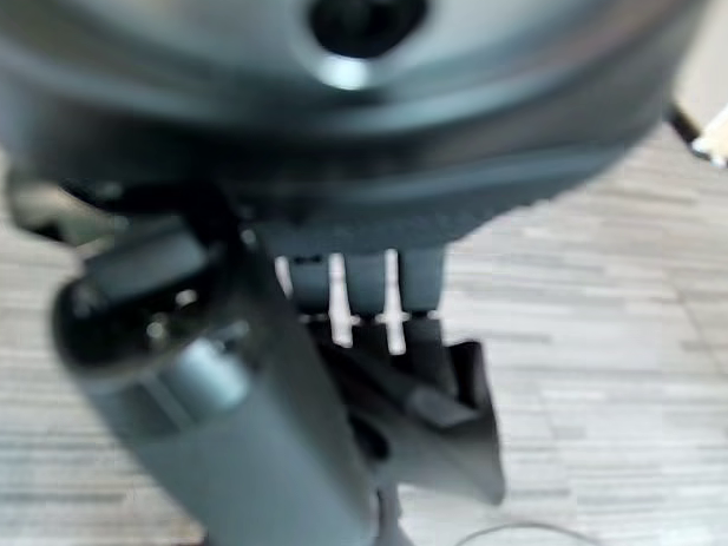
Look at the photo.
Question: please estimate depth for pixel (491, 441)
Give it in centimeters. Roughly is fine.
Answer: Roughly 13 cm.

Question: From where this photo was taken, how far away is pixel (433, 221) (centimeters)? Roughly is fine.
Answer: Estimated at 8 cm.

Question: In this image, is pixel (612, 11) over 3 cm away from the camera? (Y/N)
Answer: Y

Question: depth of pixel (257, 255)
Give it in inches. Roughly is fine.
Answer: 3 in, roughly.

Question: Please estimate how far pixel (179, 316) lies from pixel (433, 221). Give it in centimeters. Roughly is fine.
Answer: I'd say 5 cm.

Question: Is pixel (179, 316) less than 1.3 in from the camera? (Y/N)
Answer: N

